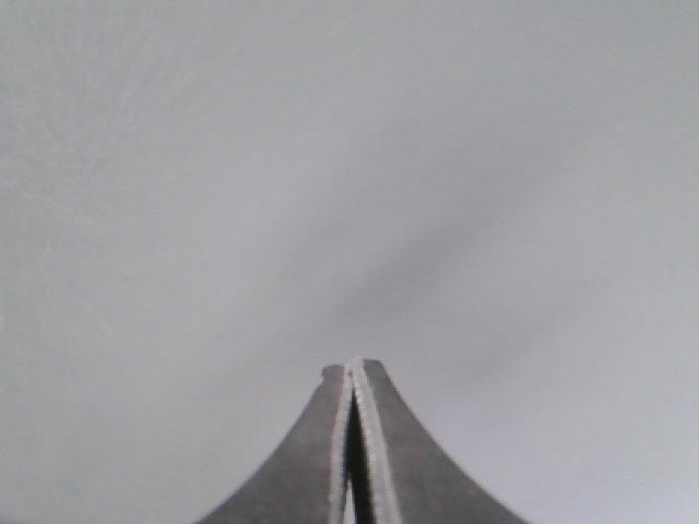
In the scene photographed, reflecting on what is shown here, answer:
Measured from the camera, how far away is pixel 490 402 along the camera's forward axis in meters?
0.266

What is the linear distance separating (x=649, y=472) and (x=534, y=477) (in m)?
0.049

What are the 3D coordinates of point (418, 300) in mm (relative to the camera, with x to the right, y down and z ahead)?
(33, 25, 272)

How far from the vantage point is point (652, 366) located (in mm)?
250

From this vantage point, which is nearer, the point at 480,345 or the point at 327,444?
the point at 327,444

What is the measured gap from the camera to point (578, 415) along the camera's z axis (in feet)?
0.841

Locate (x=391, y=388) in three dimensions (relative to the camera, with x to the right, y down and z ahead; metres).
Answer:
(0.007, 0.025, 0.097)

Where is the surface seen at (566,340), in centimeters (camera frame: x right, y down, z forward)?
(10.3, 4.3, 26.1)

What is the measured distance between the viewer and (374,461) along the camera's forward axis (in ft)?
0.251

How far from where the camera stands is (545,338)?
263mm

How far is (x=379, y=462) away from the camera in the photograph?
0.248 feet

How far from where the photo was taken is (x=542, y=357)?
26.3cm

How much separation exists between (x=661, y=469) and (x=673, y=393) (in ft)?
0.111

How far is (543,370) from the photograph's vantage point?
26.2 cm

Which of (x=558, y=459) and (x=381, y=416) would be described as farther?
(x=558, y=459)

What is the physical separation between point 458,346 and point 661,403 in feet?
0.304

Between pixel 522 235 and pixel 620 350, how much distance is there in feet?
0.232

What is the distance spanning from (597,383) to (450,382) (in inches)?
2.71

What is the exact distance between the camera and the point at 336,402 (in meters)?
0.094

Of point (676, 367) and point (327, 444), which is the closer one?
point (327, 444)

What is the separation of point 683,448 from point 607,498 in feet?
0.130
